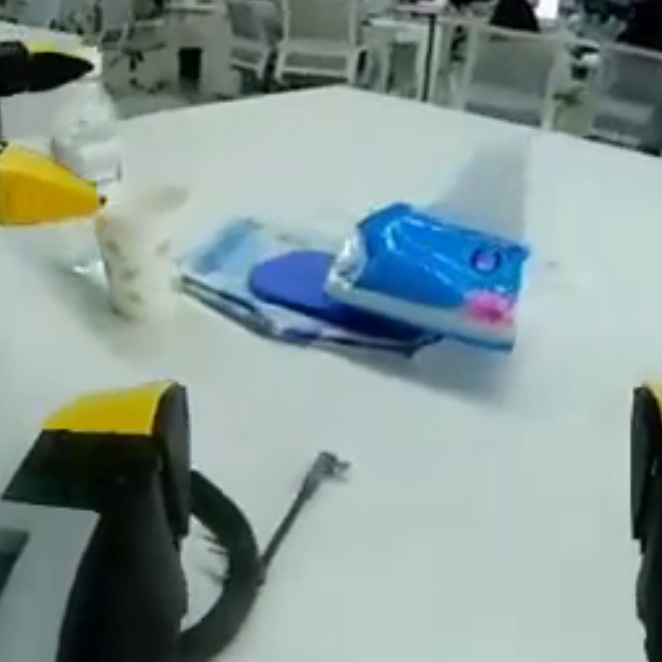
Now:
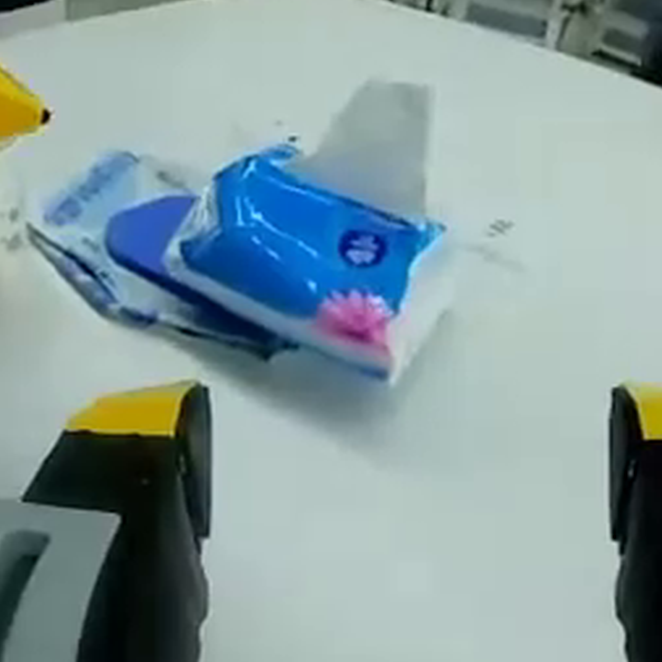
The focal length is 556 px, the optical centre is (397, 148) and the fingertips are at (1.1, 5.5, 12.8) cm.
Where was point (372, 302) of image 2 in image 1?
[500, 294]
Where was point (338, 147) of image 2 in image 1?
[465, 193]
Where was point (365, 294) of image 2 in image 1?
[492, 290]
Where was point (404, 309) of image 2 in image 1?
[520, 298]
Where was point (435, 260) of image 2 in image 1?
[530, 271]
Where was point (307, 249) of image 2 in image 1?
[450, 263]
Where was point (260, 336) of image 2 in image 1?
[408, 335]
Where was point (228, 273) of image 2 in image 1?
[393, 285]
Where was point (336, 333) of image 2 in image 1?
[477, 316]
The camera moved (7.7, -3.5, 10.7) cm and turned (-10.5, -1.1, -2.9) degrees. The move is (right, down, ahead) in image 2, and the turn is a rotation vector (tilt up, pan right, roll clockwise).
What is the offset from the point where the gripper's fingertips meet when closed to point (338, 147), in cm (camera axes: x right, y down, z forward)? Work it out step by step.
In image 1: (465, 193)
Lens distortion: small
Without the rotation = (465, 193) rotated by (10.5, 1.1, 2.9) degrees = (476, 95)
Parallax in x = 476 − 338 = 138 px
Pixels from centre = 476 − 397 = 79 px
Depth = (focal length × move right − pixels from centre × move ahead) / parallax = (556 × 7.7 − 79 × 10.7) / 138 = (4281.2 − 845.3) / 138 = 3435.9 / 138 = 24.9 cm
Right of the camera = (x − centre x) × depth / focal length = (338 − 397) × 24.9 / 556 = -2.6 cm
Down from the camera = (y − centre y) × depth / focal length = (147 − 148) × 24.9 / 556 = 0.0 cm
Offset = (right, down, depth) − fingertips = (-2.6, 0.0, 24.9) − (1.1, 5.5, 12.8) = (-3.7, -5.5, 12.1) cm
Between the fingers? no
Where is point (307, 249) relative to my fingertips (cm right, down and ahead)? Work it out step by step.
In image 1: (450, 263)
Lens distortion: small
Without the rotation = (450, 263) rotated by (10.5, 1.1, 2.9) degrees = (456, 162)
Parallax in x = 456 − 307 = 149 px
Pixels from centre = 456 − 397 = 59 px
Depth = (focal length × move right − pixels from centre × move ahead) / parallax = (556 × 7.7 − 59 × 10.7) / 149 = (4281.2 − 631.3) / 149 = 3649.9 / 149 = 24.5 cm
Right of the camera ≈ -4.1 cm
Down from the camera ≈ 4.6 cm
Offset = (right, down, depth) − fingertips = (-4.1, 4.6, 24.5) − (1.1, 5.5, 12.8) = (-5.2, -0.9, 11.7) cm
Between the fingers? no
